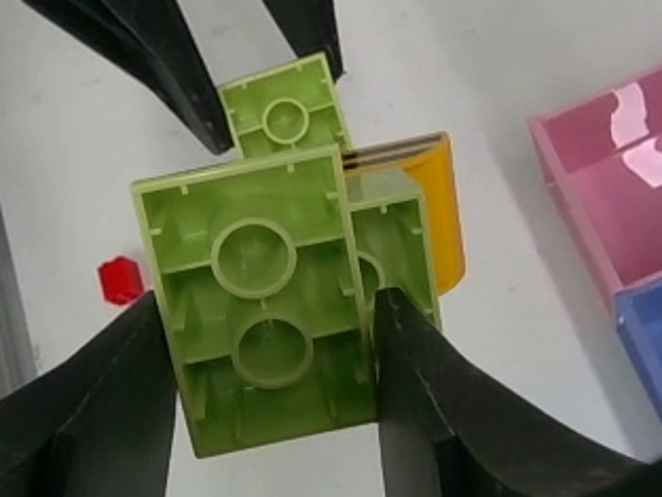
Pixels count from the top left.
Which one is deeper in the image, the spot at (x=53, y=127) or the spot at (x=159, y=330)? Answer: The spot at (x=53, y=127), I'd say.
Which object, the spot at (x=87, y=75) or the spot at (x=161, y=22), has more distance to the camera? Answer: The spot at (x=87, y=75) is farther.
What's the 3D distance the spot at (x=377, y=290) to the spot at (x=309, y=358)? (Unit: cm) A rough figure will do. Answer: About 2 cm, straight-line.
